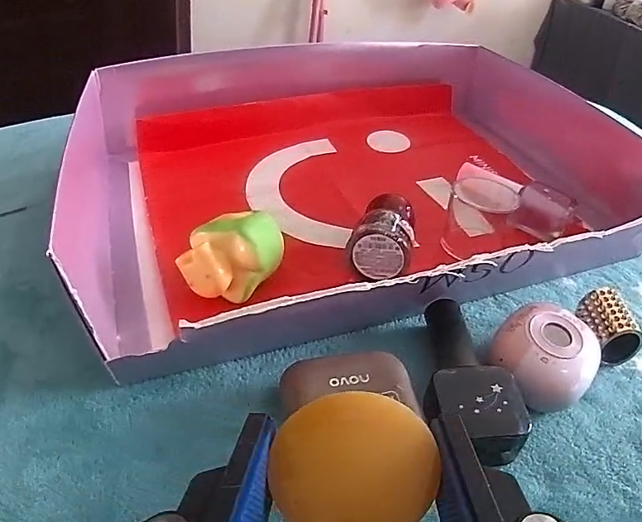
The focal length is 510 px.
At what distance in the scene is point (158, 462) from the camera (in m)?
0.16

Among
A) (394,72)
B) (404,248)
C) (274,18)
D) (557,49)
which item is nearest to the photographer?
(404,248)

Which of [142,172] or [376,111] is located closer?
[142,172]

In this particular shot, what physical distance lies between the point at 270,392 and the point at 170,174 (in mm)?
184

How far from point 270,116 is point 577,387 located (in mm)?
272

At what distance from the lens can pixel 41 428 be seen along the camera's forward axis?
0.17 metres

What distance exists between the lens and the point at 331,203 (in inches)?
11.81

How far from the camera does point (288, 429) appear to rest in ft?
0.35

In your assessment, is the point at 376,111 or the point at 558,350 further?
the point at 376,111

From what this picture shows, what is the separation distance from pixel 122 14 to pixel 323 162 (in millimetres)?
758

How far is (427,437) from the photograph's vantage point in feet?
0.34

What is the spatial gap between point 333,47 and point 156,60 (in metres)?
0.13

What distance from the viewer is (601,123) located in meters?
0.29

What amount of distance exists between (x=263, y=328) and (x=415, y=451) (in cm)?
9.2

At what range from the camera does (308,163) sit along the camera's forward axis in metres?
0.34

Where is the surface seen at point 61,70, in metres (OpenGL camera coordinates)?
(-0.540, 0.401, -0.914)

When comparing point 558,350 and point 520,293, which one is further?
point 520,293

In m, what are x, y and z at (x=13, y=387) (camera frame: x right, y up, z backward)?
(-0.131, -0.051, -0.183)

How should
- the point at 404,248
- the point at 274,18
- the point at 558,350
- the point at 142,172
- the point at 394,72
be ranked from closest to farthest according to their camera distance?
the point at 558,350 → the point at 404,248 → the point at 142,172 → the point at 394,72 → the point at 274,18

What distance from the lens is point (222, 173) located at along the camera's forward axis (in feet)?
1.06

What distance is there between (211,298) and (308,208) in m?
0.10

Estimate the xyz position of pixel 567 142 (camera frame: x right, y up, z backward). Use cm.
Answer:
(17.2, 8.7, -32.6)

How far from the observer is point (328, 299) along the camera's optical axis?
18.1 cm
